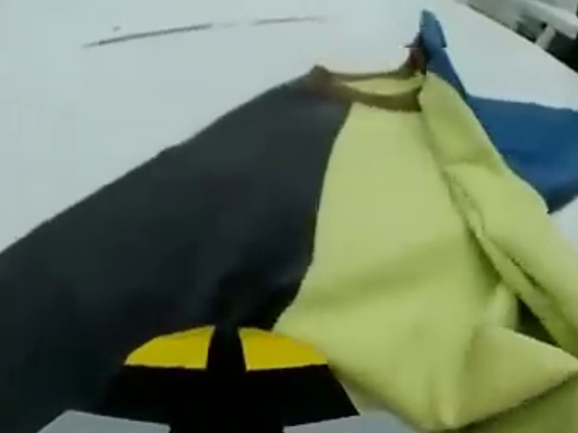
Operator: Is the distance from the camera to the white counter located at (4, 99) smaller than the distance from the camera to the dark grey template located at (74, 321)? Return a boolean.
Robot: False
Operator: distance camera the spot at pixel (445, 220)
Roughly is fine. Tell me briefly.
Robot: 163 millimetres, roughly.
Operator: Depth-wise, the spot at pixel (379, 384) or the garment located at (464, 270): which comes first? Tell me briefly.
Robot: The spot at pixel (379, 384) is closer to the camera.
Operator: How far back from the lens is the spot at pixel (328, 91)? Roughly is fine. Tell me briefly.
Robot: It's 237 millimetres away.
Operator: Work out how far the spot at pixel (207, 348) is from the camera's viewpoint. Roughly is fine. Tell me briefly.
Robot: It's 97 millimetres away.
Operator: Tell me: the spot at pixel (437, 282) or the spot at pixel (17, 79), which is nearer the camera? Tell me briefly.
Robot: It's the spot at pixel (437, 282).
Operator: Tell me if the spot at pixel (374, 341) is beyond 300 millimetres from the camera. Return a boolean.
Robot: False
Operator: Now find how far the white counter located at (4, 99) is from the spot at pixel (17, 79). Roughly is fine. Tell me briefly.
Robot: I'd say 37 millimetres.
